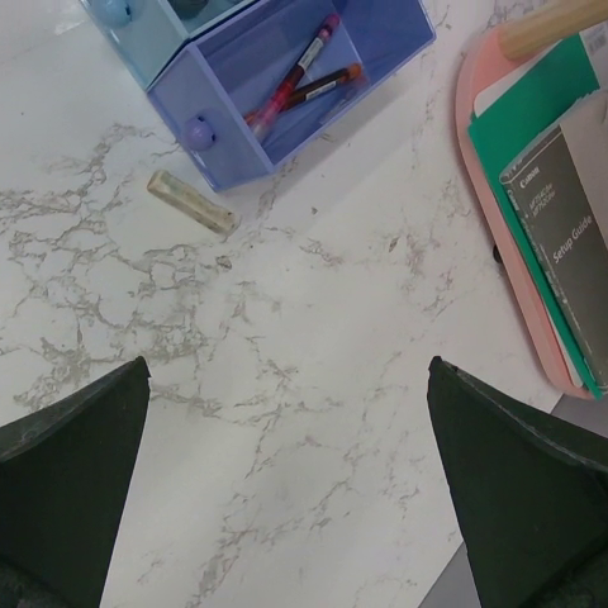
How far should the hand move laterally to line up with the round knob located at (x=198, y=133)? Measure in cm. Left: 5.0 centimetres
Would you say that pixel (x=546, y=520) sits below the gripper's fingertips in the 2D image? Yes
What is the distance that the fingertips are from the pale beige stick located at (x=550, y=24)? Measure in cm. 39.4 centimetres
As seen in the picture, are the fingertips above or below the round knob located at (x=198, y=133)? Below
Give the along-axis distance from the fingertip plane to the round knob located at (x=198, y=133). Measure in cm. 17.1 centimetres
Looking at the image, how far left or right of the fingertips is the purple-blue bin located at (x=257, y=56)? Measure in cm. Left: 2.0 centimetres
